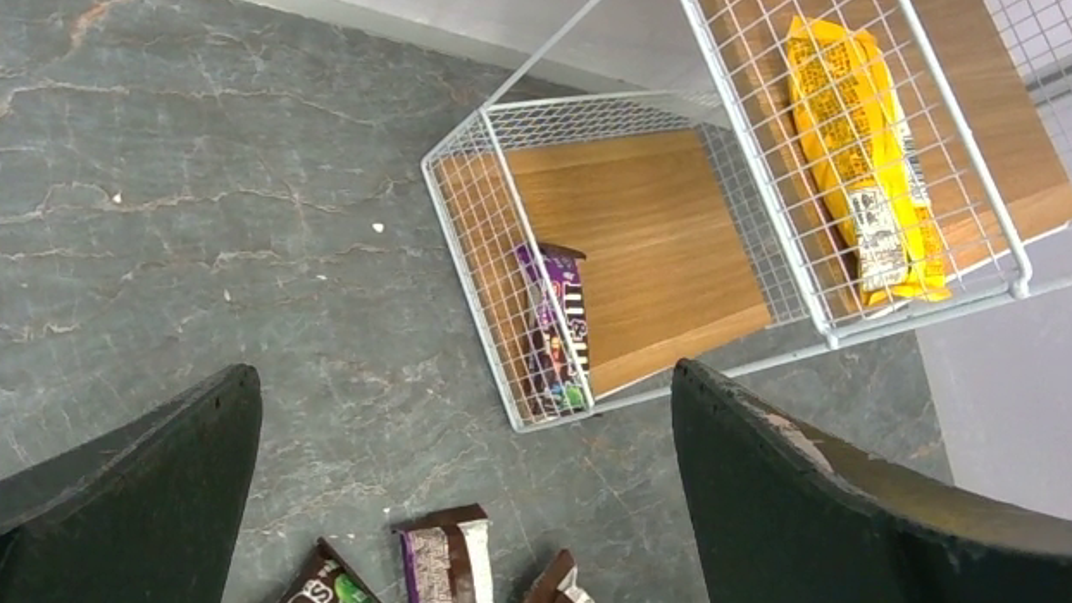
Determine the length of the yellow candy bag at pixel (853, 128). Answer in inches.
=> Around 4.8 in, longest side.
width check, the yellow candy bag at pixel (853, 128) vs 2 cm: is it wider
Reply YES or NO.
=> YES
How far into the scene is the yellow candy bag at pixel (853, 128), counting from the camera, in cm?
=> Somewhere near 30.6 cm.
